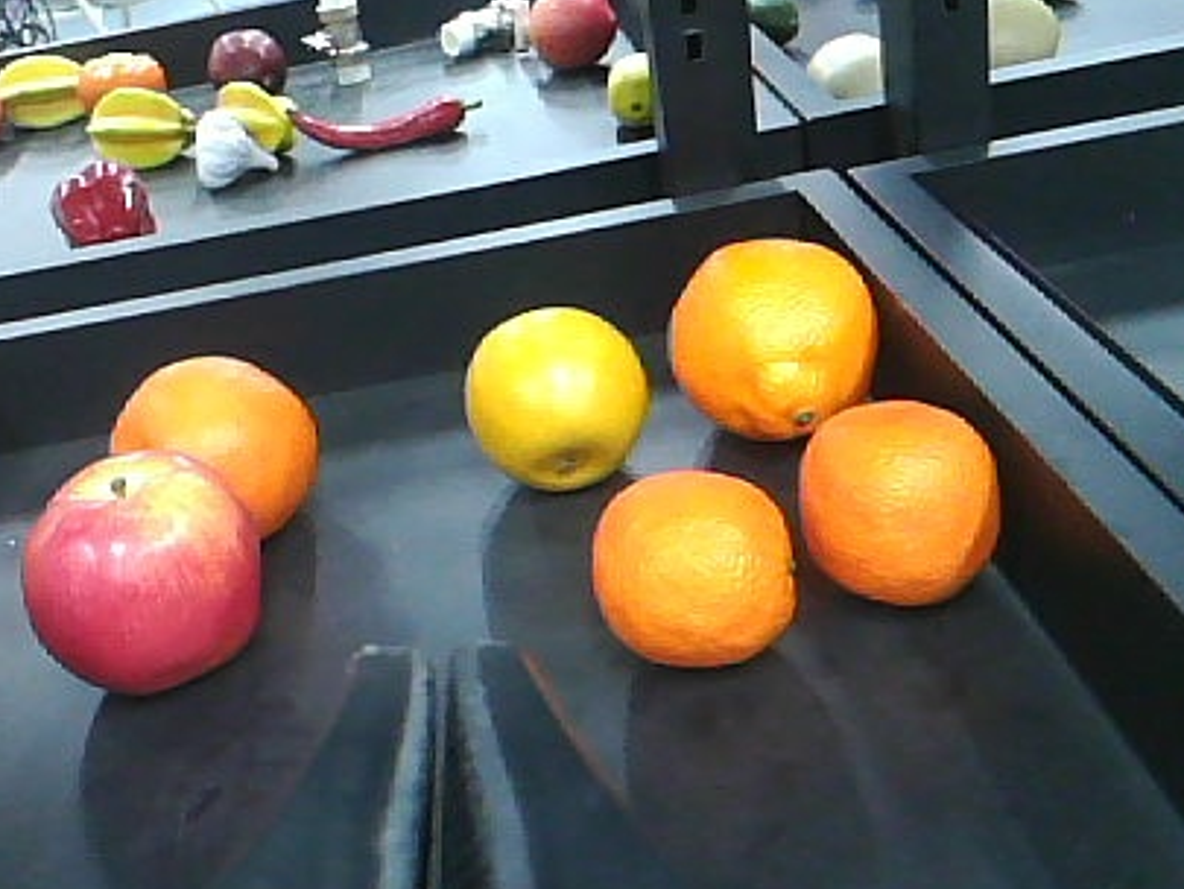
Assuming the axes x right, y down, z forward, what is the location of the apple in inches relative to the camera?
Answer:
(-4.8, 2.6, 21.8)
